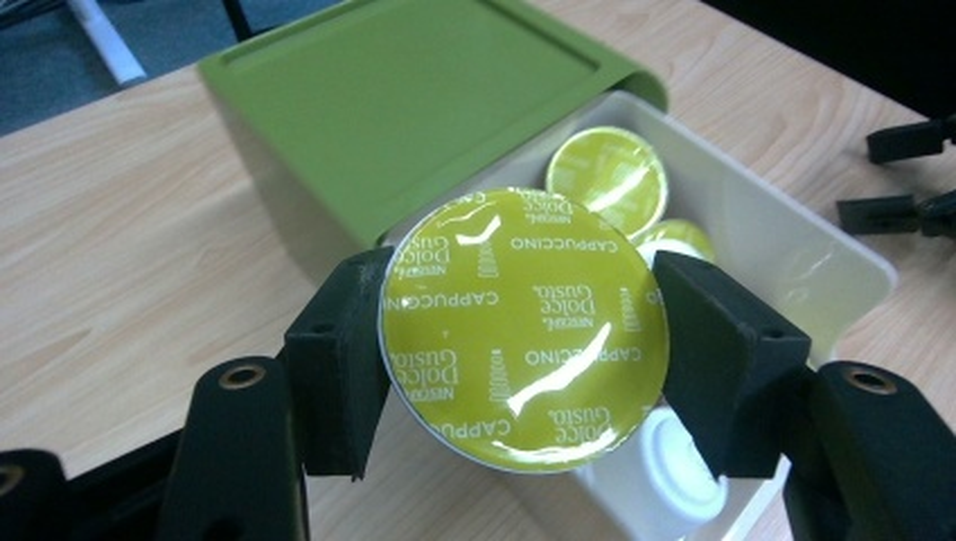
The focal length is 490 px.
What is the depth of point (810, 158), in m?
0.36
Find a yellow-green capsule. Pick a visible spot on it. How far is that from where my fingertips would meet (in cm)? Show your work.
Where the fingertips would meet: at (519, 303), depth ≈ 11.4 cm
Yellow-green capsule: at (524, 325), depth ≈ 7.7 cm
Forward = object depth − fingertip depth = 7.7 − 11.4 = -3.7 cm
Right of the fingertips ≈ -0.2 cm
Down from the fingertips ≈ 0.1 cm
Total distance = √(forward² + right² + down²) = √((-3.7)² + (-0.2)² + 0.1²) = 3.7 cm
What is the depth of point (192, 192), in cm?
32.4
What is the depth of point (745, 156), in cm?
35.9
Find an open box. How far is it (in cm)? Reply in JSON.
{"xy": [779, 242], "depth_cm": 19.5}
